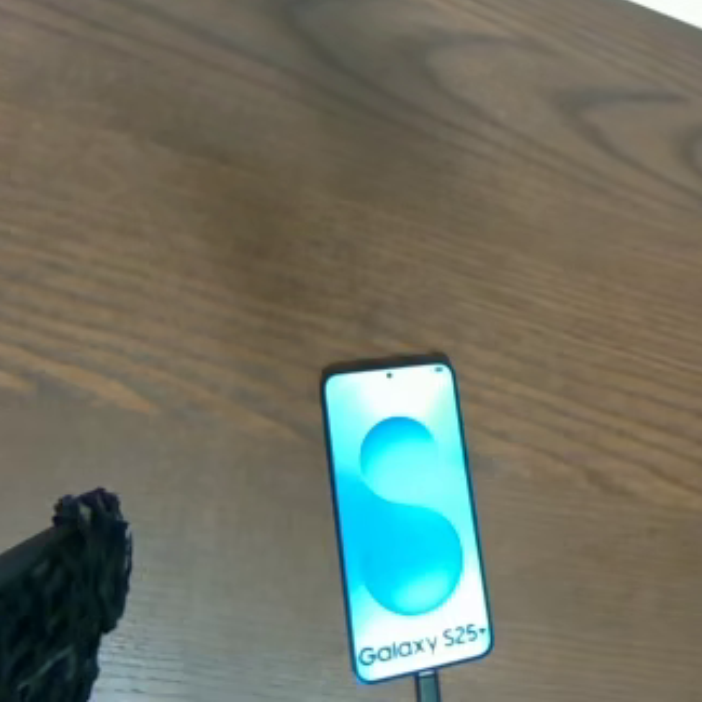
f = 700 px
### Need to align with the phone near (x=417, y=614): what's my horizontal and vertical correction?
Roughly 6 mm to the left and 224 mm down.

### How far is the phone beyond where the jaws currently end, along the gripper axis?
The phone: 184 mm.

